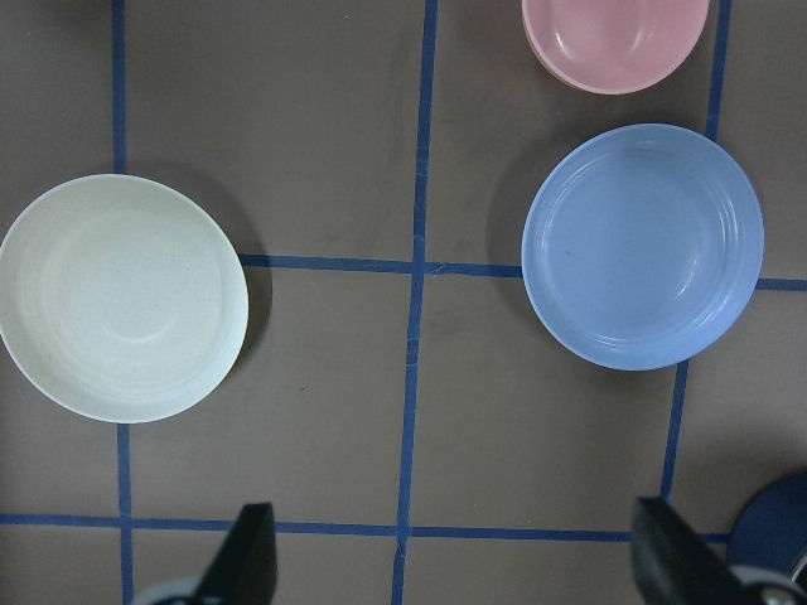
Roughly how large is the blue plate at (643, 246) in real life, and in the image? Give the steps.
Physical size ≈ 20.1 cm
Edges: (643, 124), (643, 369)
Apparent size = 369 - 124 = 245 px
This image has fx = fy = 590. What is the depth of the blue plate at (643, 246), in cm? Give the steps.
Distance = focal length * physical size / apparent size = 590 * 20.1 / 245 = 48.4 cm
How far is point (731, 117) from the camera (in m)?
0.486
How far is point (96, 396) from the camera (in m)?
0.489
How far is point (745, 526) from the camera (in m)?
0.526
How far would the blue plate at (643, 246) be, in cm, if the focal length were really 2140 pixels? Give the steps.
Distance = focal length * physical size / apparent size = 2140 * 20.1 / 245 = 175.6 cm
